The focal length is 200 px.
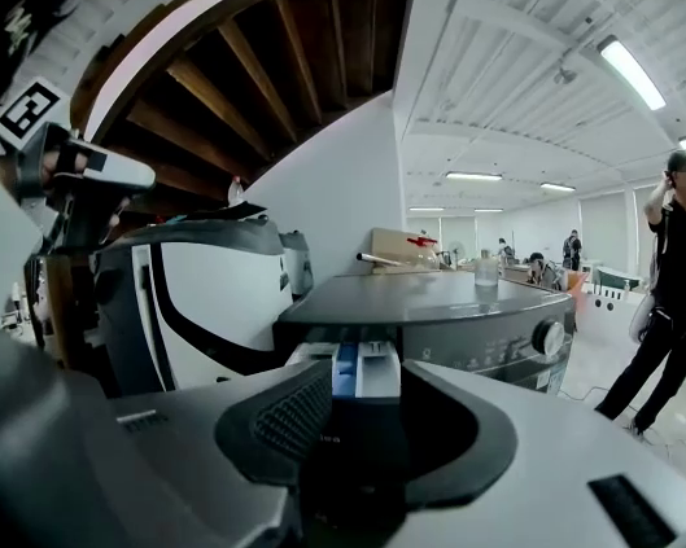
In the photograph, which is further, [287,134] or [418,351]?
[287,134]

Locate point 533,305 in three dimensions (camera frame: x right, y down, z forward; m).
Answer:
(0.329, 0.057, 0.246)

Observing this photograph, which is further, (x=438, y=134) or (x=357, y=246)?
(x=438, y=134)

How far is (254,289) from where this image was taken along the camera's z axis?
1.659ft

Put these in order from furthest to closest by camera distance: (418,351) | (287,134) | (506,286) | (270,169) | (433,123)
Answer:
1. (433,123)
2. (270,169)
3. (287,134)
4. (506,286)
5. (418,351)

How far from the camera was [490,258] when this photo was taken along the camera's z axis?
42.1 centimetres

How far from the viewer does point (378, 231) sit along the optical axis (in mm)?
1653

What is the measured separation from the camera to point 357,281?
2.184 ft

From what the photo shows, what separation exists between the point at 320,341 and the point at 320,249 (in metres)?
1.48

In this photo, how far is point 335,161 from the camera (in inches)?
62.96

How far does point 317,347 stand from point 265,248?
0.39m

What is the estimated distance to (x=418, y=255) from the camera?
1.15 meters

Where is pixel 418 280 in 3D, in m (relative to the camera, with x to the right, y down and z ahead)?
(0.247, 0.022, 0.611)

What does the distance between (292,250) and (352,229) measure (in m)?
0.69

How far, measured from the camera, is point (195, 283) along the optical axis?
417mm

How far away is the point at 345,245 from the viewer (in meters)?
1.73

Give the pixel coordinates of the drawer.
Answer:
(361,365)

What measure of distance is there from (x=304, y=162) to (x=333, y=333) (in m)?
1.73
